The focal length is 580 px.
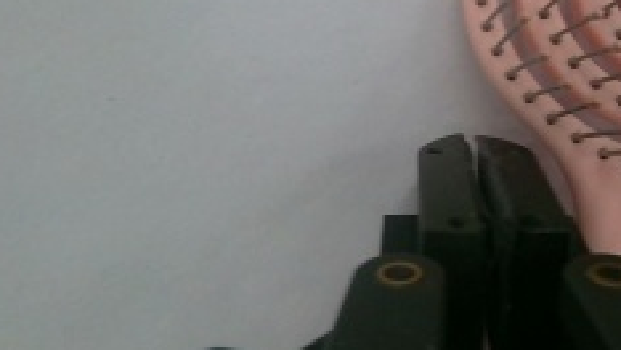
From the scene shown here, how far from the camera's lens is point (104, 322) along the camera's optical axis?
11.8cm

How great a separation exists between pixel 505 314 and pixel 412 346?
0.073 ft

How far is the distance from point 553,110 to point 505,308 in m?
0.04

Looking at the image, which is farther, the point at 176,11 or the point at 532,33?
the point at 176,11

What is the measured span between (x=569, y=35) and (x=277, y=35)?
2.16 inches

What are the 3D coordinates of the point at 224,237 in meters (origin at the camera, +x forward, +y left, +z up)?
(0.116, 0.016, -0.012)

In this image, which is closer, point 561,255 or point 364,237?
point 561,255

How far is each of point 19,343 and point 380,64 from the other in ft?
0.28

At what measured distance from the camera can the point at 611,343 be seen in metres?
0.06

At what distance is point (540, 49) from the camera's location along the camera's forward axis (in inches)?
3.50

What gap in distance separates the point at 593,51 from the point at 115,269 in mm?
95

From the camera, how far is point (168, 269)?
0.383ft

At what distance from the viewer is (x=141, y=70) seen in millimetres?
117

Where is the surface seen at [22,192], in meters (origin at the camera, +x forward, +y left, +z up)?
(0.120, 0.053, -0.003)

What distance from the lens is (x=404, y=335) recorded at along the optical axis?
0.205 feet

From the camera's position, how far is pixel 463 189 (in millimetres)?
84

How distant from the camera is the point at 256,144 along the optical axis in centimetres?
11.5

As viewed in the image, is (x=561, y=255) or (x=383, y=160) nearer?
(x=561, y=255)

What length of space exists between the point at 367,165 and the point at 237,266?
3.2 cm

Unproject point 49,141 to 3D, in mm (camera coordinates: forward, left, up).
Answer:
(119, 49, 6)

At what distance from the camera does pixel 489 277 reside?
0.08 m
